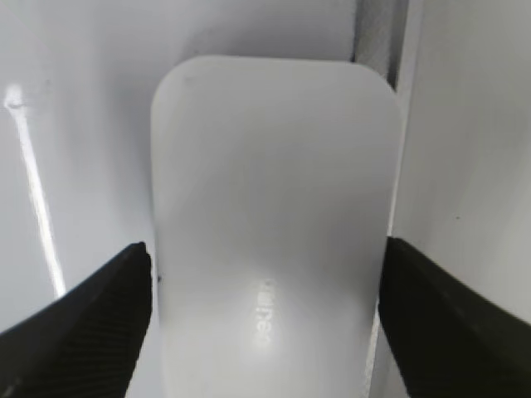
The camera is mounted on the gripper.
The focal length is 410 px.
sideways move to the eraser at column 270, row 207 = right: 0.002 m
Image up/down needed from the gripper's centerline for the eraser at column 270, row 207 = up
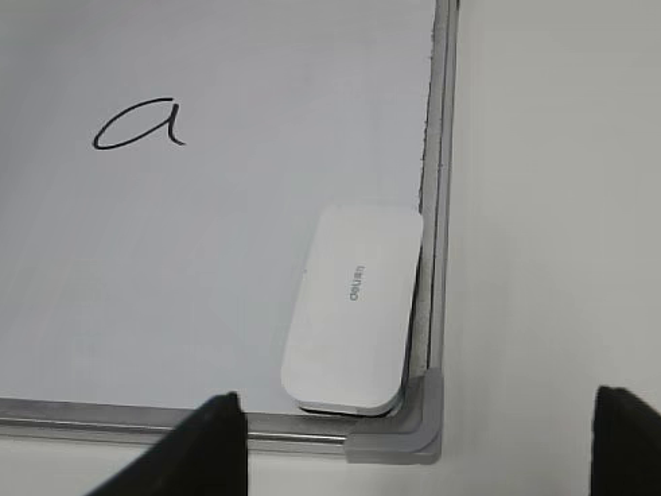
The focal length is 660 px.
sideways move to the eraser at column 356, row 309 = left: 0.028 m
